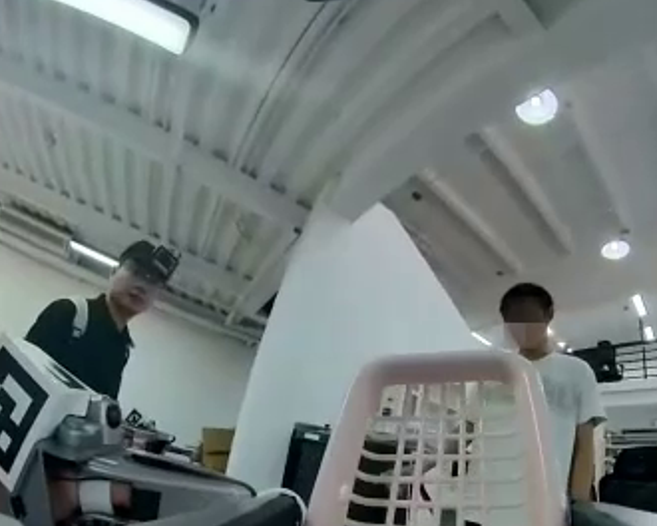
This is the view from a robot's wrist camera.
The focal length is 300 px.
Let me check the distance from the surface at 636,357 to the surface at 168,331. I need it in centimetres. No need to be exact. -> around 758 cm
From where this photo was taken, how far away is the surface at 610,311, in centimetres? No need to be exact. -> around 423 cm
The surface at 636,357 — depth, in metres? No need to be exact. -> around 3.29 m
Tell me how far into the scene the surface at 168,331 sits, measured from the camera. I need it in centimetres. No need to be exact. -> around 408 cm
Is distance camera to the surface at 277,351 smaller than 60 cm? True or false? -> false
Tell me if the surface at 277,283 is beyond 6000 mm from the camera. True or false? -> false
